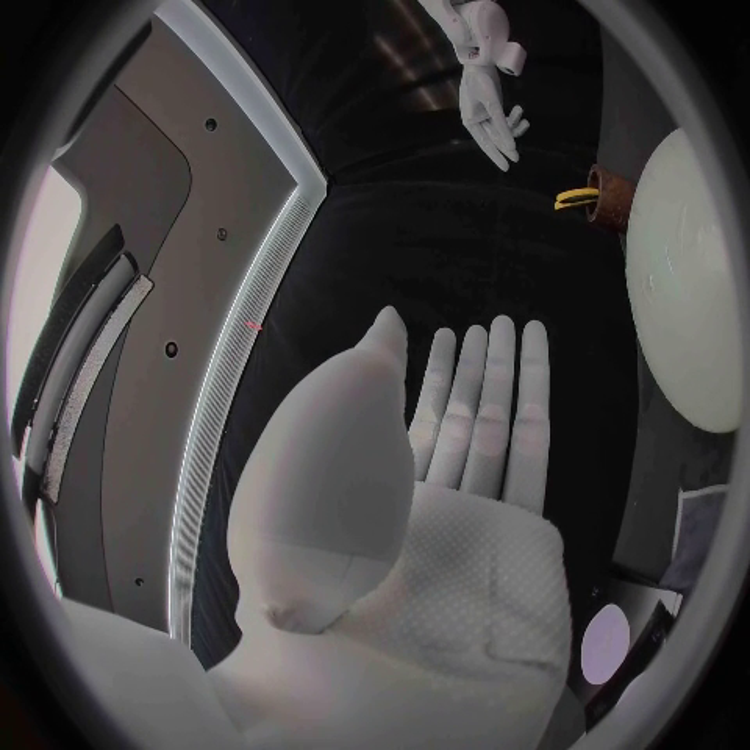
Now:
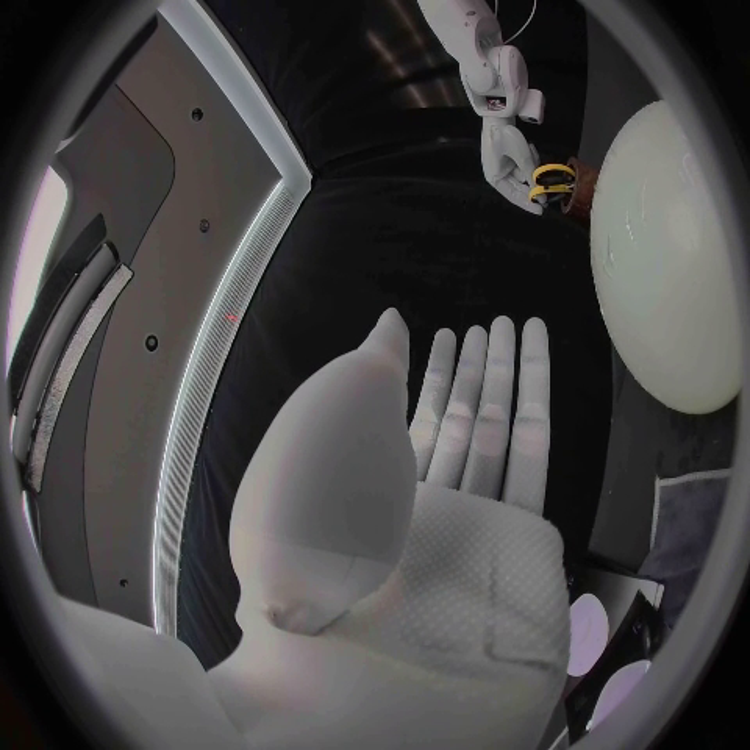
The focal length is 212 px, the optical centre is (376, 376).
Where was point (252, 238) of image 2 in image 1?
[269, 245]
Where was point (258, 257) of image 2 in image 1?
[276, 264]
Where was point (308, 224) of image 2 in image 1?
[325, 230]
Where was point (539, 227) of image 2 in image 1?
[562, 229]
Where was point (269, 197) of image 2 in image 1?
[285, 205]
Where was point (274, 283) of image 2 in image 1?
[292, 290]
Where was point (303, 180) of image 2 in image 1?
[319, 187]
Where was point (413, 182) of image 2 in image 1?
[429, 185]
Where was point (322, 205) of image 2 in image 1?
[339, 211]
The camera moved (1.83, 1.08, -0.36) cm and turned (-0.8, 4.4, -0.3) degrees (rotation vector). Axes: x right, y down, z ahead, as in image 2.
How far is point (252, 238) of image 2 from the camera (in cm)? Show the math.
In image 1: (269, 245)
Lens distortion: too large to triangulate
Depth by eye: about 110.4 cm
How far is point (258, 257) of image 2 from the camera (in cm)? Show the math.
In image 1: (276, 264)
Lens distortion: too large to triangulate
Depth by eye: about 116.8 cm
